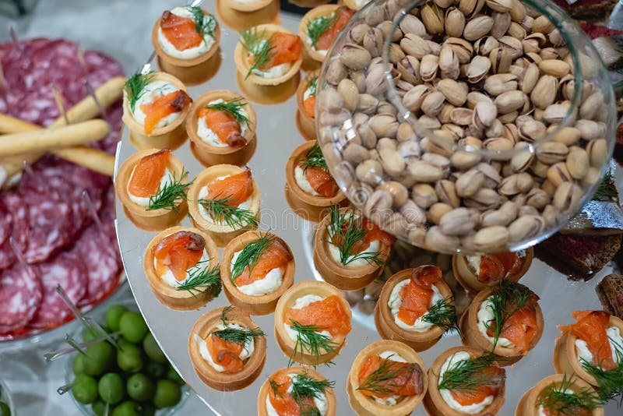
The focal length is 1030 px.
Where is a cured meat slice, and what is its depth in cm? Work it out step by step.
Pixel: (68, 281)
Edges: (44, 327), (74, 253)
Apparent size = √((74 - 44)² + (327 - 253)²) = 80 px
Real size ≈ 4.9 cm
Distance from the camera = focal length · real size / apparent size = 1030 · 4.9 / 80 = 63.1 cm
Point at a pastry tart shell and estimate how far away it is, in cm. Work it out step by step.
Pixel: (139, 209)
Edges: (131, 156), (163, 229)
Apparent size = √((163 - 131)² + (229 - 156)²) = 80 px
Real size ≈ 4.4 cm
Distance from the camera = focal length · real size / apparent size = 1030 · 4.4 / 80 = 56.6 cm
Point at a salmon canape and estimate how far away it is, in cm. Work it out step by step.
Pixel: (311, 322)
Edges: (305, 363), (318, 281)
Apparent size = √((318 - 305)² + (363 - 281)²) = 83 px
Real size ≈ 4.2 cm
Distance from the camera = focal length · real size / apparent size = 1030 · 4.2 / 83 = 52.1 cm
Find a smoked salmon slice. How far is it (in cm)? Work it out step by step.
Pixel: (322, 315)
Edges: (286, 312), (350, 319)
Apparent size = √((350 - 286)² + (319 - 312)²) = 64 px
Real size ≈ 3.3 cm
Distance from the camera = focal length · real size / apparent size = 1030 · 3.3 / 64 = 53.1 cm
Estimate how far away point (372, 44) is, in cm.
47.8
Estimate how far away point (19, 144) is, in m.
0.628
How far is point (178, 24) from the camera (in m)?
0.591
